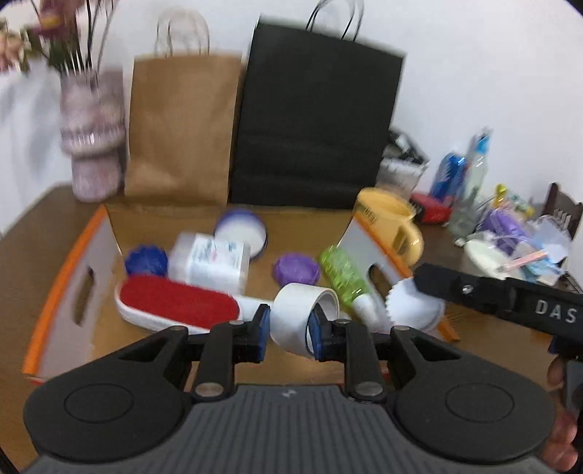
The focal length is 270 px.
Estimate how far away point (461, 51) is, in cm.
42.3
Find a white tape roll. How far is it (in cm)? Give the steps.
Position in the image: (296, 300)
Endpoints: (296, 354), (310, 285)
Span in the image = sqrt((310 - 296)^2 + (354 - 285)^2) = 70 px
Physical span: about 3.9 cm
Depth = focal length * physical span / span in the image = 270 * 3.9 / 70 = 15.0 cm
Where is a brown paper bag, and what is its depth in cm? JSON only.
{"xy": [183, 97], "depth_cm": 38.3}
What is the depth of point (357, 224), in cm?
35.3
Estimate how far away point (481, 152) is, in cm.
54.1
